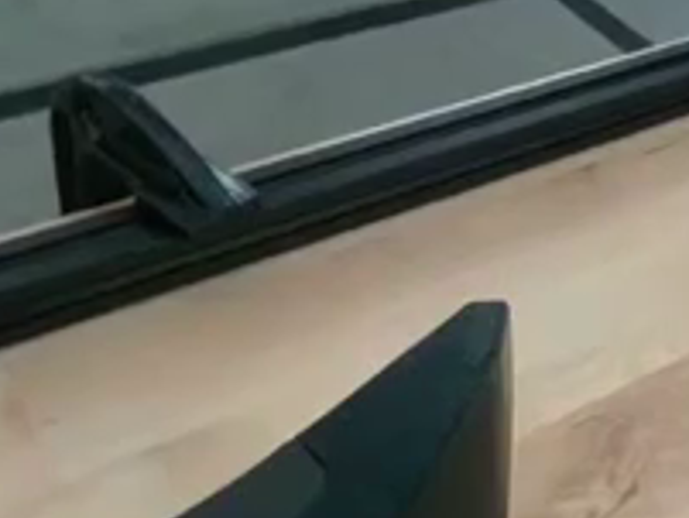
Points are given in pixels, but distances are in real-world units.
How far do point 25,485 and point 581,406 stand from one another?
138 millimetres

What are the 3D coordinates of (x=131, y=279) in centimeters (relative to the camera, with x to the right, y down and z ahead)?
(-5.7, 0.5, 32.7)

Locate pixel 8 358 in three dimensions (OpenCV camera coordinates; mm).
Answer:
(-85, 25, 312)

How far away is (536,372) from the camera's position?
1.008 feet

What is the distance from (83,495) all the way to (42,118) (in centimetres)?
162.4

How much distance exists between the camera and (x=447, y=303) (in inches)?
12.92

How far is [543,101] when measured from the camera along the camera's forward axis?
15.37 inches

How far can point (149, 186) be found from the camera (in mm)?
332

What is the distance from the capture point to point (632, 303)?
1.076 ft

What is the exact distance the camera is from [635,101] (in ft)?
1.307

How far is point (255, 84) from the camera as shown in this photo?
1.862 m

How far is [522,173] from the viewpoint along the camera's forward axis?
374mm

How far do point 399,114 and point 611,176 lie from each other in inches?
56.79

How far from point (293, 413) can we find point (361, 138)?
108mm

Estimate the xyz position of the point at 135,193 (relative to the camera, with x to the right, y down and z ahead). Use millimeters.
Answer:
(-58, -20, 337)

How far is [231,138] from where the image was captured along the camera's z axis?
1.755m
